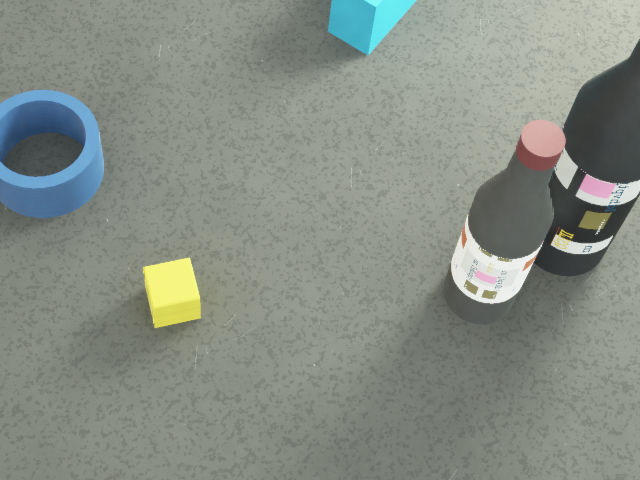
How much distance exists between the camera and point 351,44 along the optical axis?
111.5 cm

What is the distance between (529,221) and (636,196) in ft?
0.379

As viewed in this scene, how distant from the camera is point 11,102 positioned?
1000 millimetres

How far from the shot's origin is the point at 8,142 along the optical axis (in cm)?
102.4

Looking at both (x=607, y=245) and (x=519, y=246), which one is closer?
(x=519, y=246)

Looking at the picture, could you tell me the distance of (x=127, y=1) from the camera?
112.3 cm

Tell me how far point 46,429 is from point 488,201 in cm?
37.8

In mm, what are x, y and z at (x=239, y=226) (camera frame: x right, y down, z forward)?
(-69, -12, 1013)

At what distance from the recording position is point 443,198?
1.042m

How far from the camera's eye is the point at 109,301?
97.0 centimetres

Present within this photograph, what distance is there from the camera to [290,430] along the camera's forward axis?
92.8 centimetres

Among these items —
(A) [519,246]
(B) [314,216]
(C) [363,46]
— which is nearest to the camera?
(A) [519,246]

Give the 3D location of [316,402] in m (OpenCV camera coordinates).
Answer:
(-0.003, 0.128, 0.941)

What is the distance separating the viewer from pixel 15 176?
96.6 centimetres

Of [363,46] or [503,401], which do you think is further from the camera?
[363,46]

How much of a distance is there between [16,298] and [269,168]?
243 mm

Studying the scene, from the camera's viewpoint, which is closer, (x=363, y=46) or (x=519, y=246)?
(x=519, y=246)

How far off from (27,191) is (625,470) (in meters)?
0.526

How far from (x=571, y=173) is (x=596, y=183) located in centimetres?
2.1

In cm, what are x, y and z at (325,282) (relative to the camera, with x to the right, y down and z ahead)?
(0.5, 3.5, 99.3)

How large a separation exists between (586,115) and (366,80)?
29.1cm

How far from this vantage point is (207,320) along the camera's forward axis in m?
0.969

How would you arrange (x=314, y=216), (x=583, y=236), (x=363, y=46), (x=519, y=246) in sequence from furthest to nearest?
(x=363, y=46) → (x=314, y=216) → (x=583, y=236) → (x=519, y=246)
